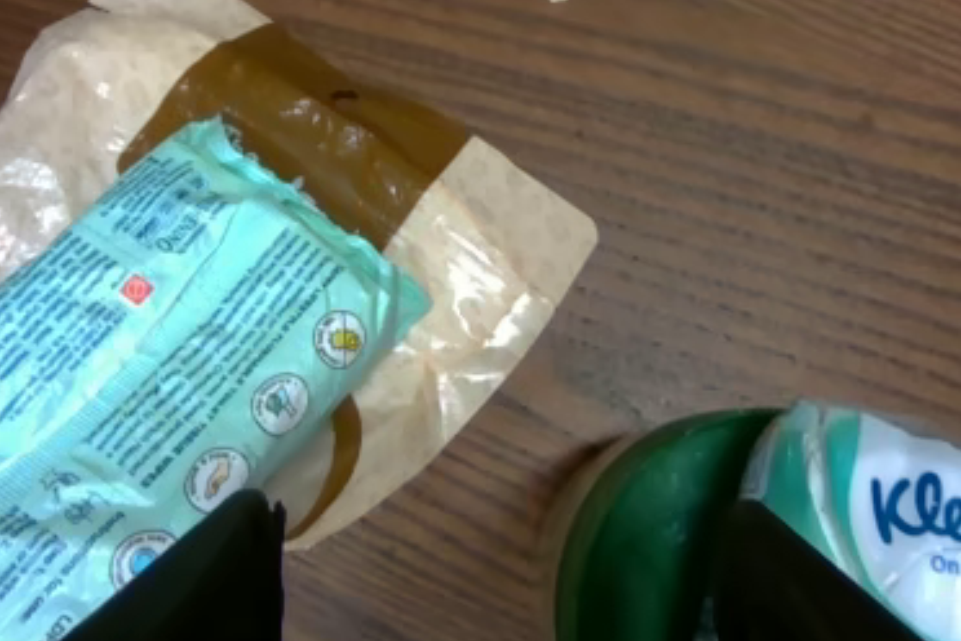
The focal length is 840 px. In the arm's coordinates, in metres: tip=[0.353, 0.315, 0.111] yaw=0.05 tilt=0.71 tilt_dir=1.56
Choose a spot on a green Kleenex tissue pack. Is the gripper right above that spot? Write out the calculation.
Green Kleenex tissue pack: at (145, 368)
Spot straight below the gripper: (492, 503)
Offset right in the picture ≈ -0.075 m
Offset up in the picture ≈ 0.028 m
Picture right, in the arm's axes = (cos(yaw), sin(yaw)) = (cos(0.05), sin(0.05)) = (0.999, 0.050)
Picture up, in the arm's axes = (-sin(yaw), cos(yaw)) = (-0.050, 0.999)
Move = offset right × picture right + offset up × picture up = -0.075 × (0.999, 0.050) + 0.028 × (-0.050, 0.999) = (-0.076, 0.024) m
Target = tip + move = (0.353, 0.315) + (-0.076, 0.024) = (0.277, 0.339) m
Distance to move = √((-0.076)² + 0.024²) = 0.080 m
Lined up (within 0.02 m)? 0.080 ≥ 0.02, so no
